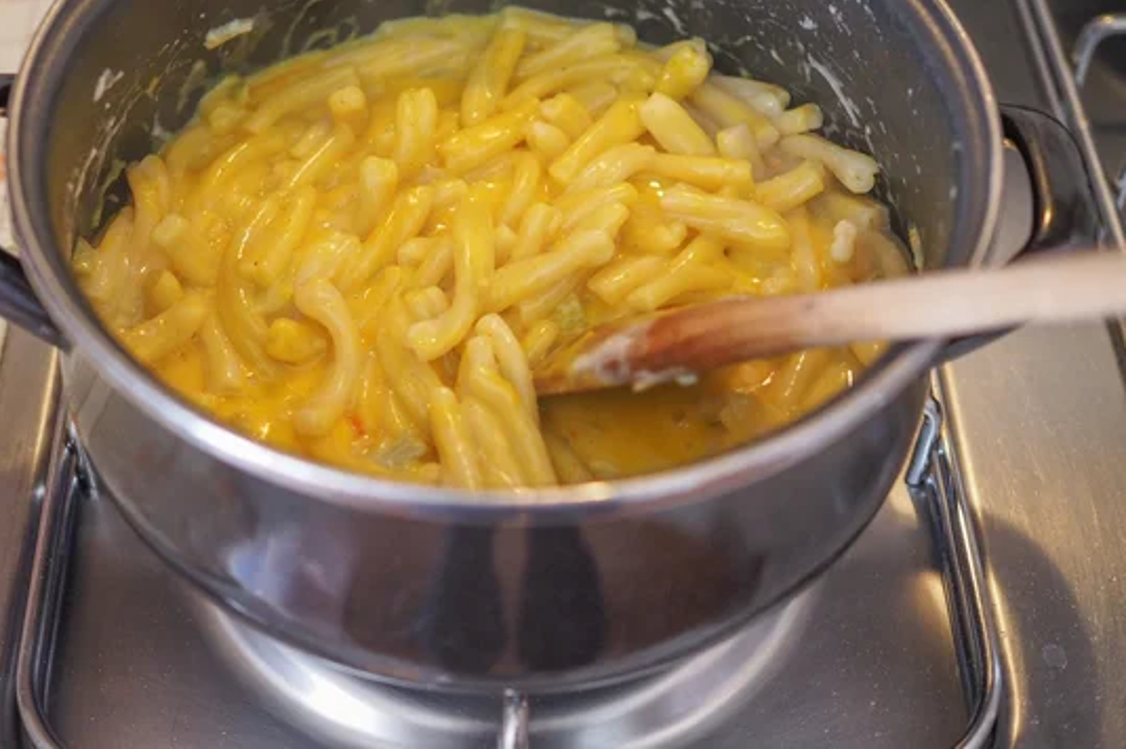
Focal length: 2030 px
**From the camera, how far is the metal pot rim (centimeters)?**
44 cm

